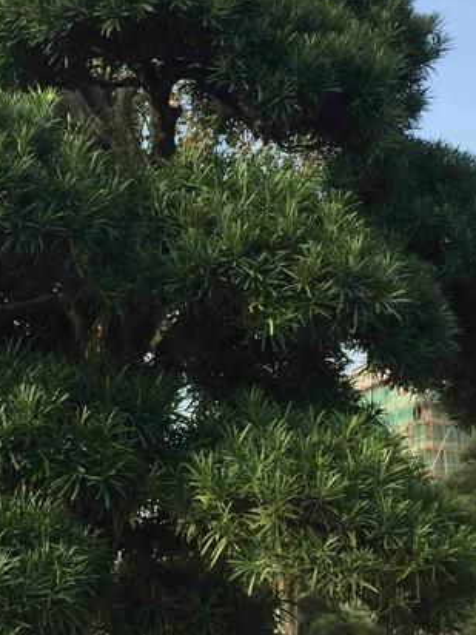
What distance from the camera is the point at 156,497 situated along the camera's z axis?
4760mm

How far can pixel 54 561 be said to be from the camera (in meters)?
4.22

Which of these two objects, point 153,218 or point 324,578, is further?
point 153,218

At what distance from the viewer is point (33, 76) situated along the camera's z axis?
594cm

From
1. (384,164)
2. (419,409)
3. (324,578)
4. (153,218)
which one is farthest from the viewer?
(419,409)

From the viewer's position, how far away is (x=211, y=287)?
16.1ft

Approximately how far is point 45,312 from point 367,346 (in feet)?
5.69

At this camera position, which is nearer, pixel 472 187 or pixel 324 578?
pixel 324 578

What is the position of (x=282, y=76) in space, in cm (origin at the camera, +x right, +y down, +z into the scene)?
(22, -122, 556)

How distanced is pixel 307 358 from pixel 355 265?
101cm

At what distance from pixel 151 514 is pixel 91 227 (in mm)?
1474

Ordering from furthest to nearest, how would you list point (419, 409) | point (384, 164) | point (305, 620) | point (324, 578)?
point (305, 620), point (419, 409), point (384, 164), point (324, 578)

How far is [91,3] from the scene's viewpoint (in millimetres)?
5465

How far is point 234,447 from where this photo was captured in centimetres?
448

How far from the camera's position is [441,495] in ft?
14.7

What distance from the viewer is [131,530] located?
208 inches

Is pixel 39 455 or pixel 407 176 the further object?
pixel 407 176

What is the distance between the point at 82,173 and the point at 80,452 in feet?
3.89

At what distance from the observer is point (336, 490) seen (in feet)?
13.7

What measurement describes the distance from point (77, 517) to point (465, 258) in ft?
9.03

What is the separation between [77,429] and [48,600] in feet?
2.46

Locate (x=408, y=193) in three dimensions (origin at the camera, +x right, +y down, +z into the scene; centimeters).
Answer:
(98, -72, 642)

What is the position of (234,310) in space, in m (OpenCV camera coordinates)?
(-0.02, -0.03, 5.17)
